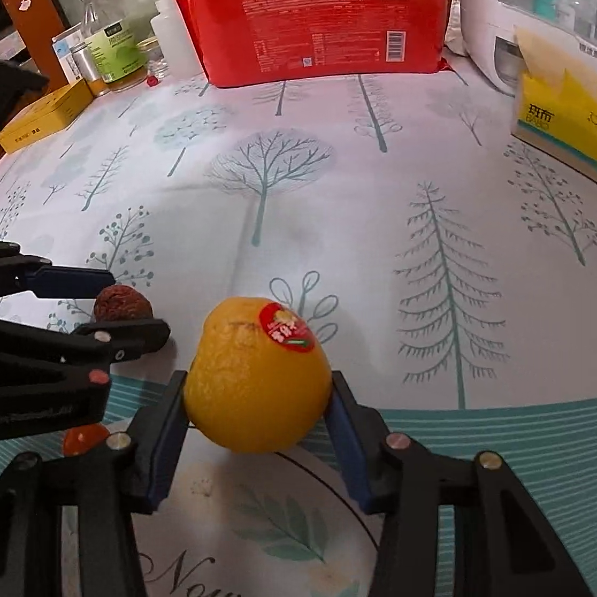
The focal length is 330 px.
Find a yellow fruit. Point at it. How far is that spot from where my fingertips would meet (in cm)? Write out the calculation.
Where the fingertips would meet: at (259, 383), depth ≈ 12.9 cm
Yellow fruit: at (257, 391), depth ≈ 9.3 cm
Forward = object depth − fingertip depth = 9.3 − 12.9 = -3.6 cm
Right of the fingertips ≈ -0.1 cm
Down from the fingertips ≈ -0.8 cm
Straight-line distance = √(forward² + right² + down²) = √((-3.6)² + (-0.1)² + (-0.8)²) = 3.7 cm
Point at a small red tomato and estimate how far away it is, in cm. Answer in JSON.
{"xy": [78, 439], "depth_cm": 12.5}
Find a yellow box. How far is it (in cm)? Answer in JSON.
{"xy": [55, 111], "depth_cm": 37.3}
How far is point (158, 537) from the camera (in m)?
0.116
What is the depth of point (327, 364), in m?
0.107
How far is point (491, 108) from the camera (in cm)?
22.8
